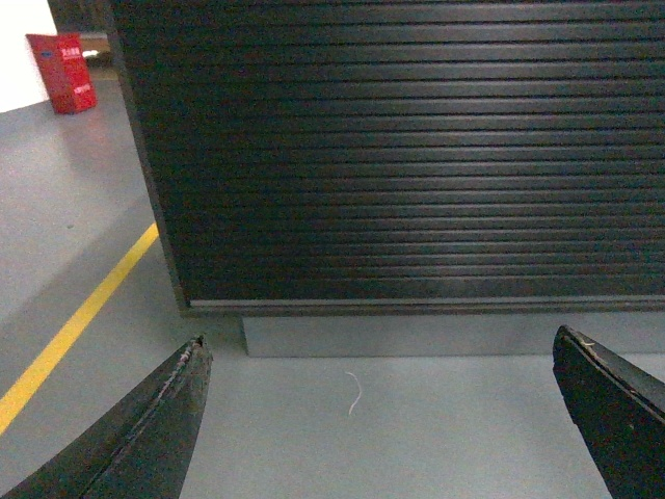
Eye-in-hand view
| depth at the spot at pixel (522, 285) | 73 cm |
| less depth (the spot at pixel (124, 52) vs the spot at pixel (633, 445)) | The spot at pixel (633, 445) |
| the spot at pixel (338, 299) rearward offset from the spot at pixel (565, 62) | 19 cm |
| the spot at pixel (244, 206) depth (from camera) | 66 cm |
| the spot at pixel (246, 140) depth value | 61 cm |
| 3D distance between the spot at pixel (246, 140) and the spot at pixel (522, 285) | 52 cm |
